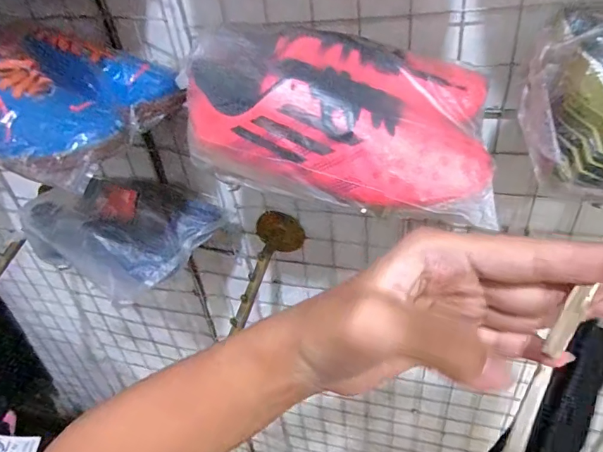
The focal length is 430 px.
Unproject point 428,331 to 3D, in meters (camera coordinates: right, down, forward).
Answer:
(0.040, 0.033, 0.137)

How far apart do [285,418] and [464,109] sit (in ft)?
2.884

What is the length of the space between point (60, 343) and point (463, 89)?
112.3 centimetres

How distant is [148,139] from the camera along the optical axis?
1.997ft

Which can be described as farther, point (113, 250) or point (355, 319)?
point (113, 250)

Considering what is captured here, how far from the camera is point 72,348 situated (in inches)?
43.22

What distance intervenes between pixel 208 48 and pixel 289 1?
12.6 cm

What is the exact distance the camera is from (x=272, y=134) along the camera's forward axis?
34.0 centimetres

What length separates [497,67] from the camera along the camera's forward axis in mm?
417

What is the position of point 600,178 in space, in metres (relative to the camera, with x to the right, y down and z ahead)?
(0.196, -0.031, 0.283)

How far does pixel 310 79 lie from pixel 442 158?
0.117 meters

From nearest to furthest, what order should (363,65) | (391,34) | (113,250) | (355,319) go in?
(355,319), (363,65), (391,34), (113,250)

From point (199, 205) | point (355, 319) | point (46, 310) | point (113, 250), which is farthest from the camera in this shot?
point (46, 310)

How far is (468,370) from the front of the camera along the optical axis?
140mm

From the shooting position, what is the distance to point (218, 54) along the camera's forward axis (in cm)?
36.4

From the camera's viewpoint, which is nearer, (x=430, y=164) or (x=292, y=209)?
(x=430, y=164)

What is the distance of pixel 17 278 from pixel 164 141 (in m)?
0.609

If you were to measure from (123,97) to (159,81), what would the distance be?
46mm

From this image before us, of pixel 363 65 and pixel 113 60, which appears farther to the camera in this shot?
pixel 113 60

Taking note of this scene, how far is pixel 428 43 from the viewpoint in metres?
0.435

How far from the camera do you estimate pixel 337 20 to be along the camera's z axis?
444 millimetres

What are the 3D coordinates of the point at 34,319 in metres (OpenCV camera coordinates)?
(-0.656, 0.231, 1.063)

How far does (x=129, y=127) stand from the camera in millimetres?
414
